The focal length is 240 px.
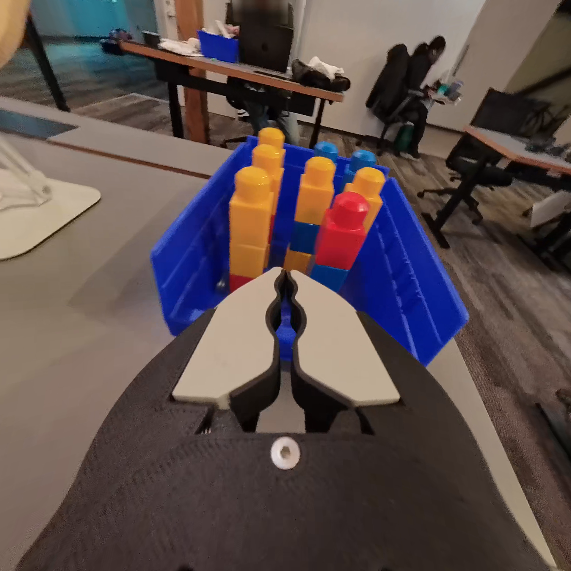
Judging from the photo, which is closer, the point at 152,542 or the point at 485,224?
the point at 152,542

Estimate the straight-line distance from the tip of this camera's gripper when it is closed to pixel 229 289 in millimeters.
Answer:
123

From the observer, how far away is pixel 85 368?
7.58 inches

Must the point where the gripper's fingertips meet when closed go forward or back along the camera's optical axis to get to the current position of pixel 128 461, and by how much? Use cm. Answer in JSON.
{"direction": "back", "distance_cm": 9.3}

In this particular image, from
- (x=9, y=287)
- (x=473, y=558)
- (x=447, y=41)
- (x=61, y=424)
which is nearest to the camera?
(x=473, y=558)

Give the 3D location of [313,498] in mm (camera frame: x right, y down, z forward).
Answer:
(5, 39, 44)

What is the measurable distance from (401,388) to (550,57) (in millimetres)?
7245

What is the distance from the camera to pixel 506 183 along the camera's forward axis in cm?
218.2

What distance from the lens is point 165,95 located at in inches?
145.50

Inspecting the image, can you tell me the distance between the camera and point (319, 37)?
3236mm

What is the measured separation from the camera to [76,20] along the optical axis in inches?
163.82

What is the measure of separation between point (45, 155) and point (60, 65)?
539.9cm

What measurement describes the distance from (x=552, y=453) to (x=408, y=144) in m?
4.054

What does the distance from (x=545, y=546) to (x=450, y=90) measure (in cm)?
462.2

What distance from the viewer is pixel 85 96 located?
3.043m

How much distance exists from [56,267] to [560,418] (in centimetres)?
184.2

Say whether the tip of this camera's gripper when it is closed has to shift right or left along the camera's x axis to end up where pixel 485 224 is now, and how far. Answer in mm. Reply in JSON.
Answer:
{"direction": "right", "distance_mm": 2121}

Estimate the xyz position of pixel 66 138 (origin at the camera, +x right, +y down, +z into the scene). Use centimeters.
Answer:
(-42.4, -28.5, 46.5)

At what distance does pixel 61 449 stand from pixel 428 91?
4.607m

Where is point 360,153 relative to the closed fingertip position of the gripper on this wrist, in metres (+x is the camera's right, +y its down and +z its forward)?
(0.083, -0.139, 0.120)

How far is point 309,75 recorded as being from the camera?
1.291 m

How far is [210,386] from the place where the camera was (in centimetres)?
6.7

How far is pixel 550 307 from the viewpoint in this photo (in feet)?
5.652

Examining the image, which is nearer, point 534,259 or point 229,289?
point 229,289

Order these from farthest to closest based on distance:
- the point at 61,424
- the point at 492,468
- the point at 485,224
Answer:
the point at 485,224 > the point at 492,468 > the point at 61,424

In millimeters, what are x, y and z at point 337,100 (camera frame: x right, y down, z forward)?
(292, -1039, 1346)

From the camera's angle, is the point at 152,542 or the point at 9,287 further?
the point at 9,287
